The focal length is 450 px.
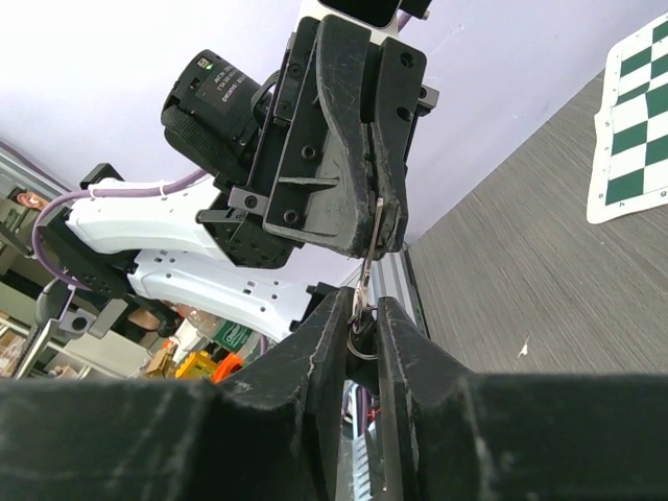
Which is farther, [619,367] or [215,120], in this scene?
[619,367]

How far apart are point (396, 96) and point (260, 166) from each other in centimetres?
7.3

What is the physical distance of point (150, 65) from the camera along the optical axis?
0.662 meters

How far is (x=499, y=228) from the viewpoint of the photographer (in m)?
0.566

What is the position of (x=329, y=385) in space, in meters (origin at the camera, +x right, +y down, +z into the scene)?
(-0.001, 0.031, 0.103)

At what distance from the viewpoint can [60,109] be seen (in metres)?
0.698

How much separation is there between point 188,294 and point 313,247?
350 mm

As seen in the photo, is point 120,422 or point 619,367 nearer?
point 120,422

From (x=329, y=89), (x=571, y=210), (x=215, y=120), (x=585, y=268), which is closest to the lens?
(x=329, y=89)

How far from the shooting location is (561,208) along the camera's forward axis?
0.492 metres

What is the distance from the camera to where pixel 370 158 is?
0.539ft

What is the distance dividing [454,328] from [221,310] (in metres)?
0.264

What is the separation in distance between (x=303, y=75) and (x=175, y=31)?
20.76 inches

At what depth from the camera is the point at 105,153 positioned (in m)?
0.734

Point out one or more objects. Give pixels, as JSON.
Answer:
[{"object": "key", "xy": [365, 273]}]

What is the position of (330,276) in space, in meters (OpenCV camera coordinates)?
(-0.005, 0.048, 0.848)

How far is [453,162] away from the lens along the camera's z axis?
72.1 centimetres

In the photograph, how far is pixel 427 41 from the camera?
630mm
